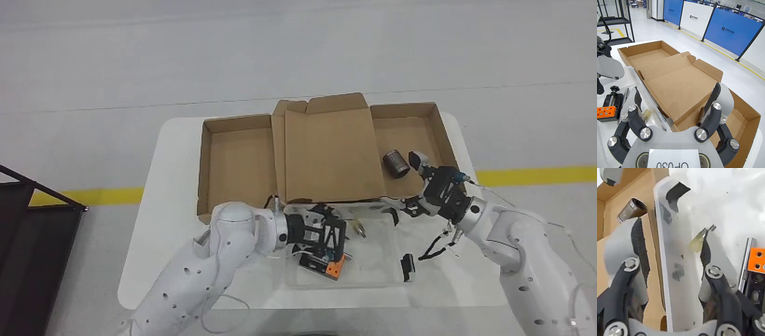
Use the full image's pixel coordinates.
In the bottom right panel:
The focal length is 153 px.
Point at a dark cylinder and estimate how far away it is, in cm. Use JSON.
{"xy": [631, 210], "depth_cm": 39.5}
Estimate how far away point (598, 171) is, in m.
2.466
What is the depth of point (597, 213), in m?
0.554
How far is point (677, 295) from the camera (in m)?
0.225
